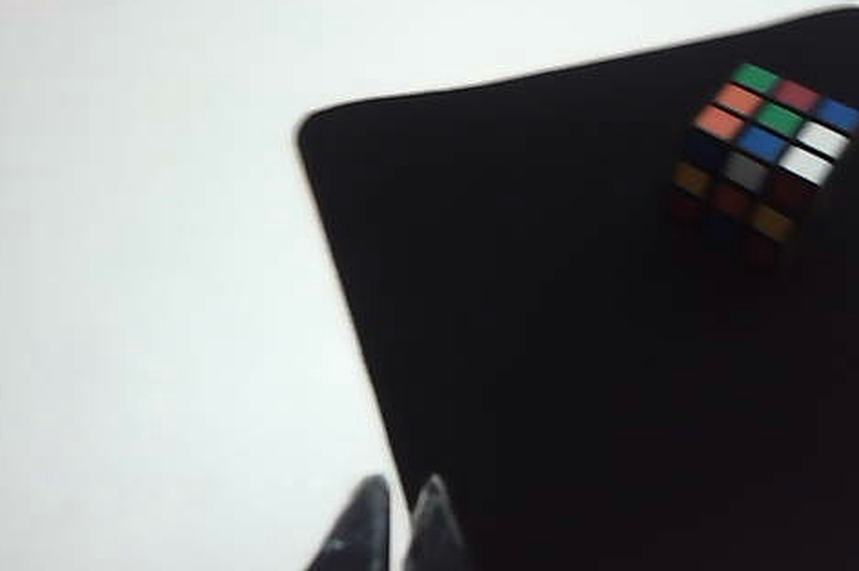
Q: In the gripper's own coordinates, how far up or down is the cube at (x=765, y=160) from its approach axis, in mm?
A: 77 down
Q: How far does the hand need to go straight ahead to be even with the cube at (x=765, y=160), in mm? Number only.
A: 236
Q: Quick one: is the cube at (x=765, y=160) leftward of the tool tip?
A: no
